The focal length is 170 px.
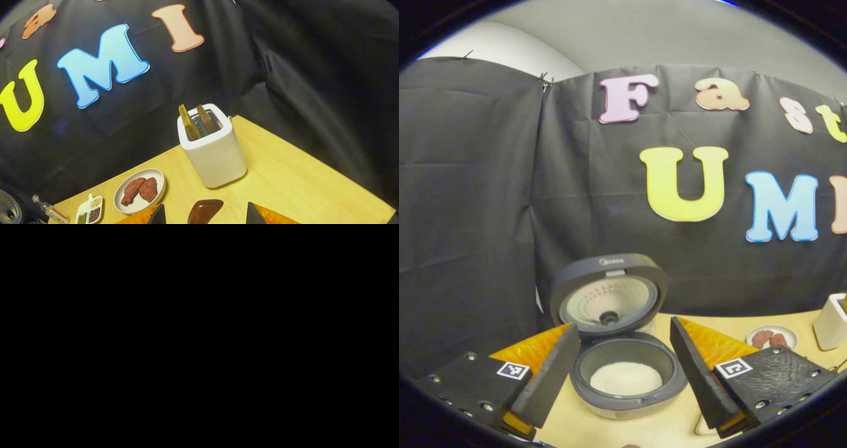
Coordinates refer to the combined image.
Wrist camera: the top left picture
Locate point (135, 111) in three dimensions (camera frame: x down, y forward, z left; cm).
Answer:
(-1.0, 70.0, 28.1)

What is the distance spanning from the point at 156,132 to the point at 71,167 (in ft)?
1.65

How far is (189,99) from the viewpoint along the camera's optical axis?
30.80 inches

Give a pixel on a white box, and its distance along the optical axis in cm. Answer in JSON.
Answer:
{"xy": [212, 147], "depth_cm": 32.8}

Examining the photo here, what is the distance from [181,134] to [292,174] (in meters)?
0.28

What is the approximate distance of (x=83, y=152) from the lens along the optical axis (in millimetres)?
632

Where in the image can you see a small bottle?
[50,210]

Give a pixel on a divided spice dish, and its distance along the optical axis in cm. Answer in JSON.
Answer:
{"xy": [89, 211], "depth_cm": 41.5}

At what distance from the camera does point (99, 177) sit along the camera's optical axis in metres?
0.67

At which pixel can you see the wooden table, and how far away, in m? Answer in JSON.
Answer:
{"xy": [313, 191], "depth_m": 0.247}

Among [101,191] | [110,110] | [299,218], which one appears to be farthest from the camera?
[110,110]

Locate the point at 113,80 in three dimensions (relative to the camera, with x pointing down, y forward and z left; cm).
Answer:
(-16.9, 64.9, 36.8)

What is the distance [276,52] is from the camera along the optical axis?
73.6cm

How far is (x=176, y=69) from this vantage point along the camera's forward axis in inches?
29.21

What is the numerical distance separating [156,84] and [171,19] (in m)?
0.38

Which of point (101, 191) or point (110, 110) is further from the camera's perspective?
point (110, 110)

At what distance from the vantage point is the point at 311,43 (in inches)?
21.36

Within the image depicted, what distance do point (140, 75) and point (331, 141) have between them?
91.5 cm

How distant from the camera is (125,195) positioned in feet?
1.42

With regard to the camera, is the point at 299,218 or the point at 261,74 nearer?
the point at 299,218

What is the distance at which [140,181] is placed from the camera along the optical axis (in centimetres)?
48.5
